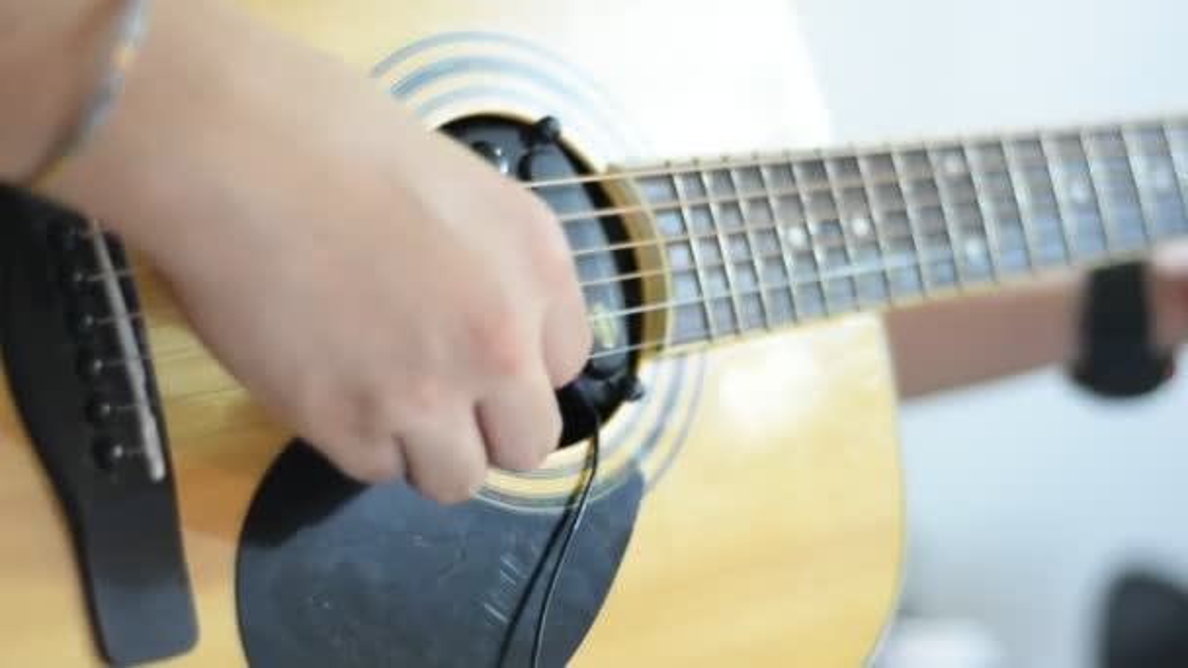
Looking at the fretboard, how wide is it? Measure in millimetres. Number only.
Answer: 54
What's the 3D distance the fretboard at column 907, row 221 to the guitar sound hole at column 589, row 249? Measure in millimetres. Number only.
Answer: 128
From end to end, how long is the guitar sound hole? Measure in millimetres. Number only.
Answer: 94
